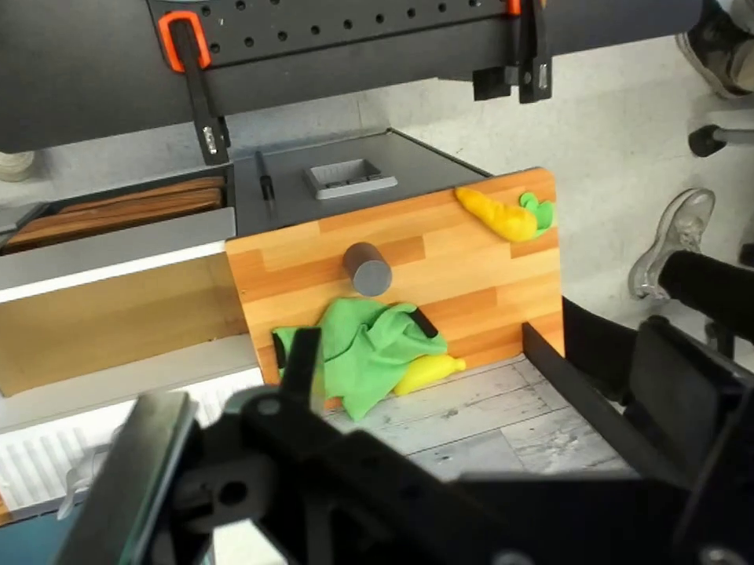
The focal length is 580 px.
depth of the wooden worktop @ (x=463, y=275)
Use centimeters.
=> 72 cm or so.
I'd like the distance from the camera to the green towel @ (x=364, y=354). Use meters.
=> Approximately 0.69 m.
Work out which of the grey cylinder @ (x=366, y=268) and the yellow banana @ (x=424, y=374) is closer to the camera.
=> Pretty sure it's the grey cylinder.
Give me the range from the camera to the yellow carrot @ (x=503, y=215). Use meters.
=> I'd say 0.65 m.
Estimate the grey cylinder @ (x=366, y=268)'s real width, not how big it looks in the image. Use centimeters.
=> Around 4 cm, I'd say.
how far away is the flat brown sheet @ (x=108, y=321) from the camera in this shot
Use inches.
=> I'd estimate 29 in.
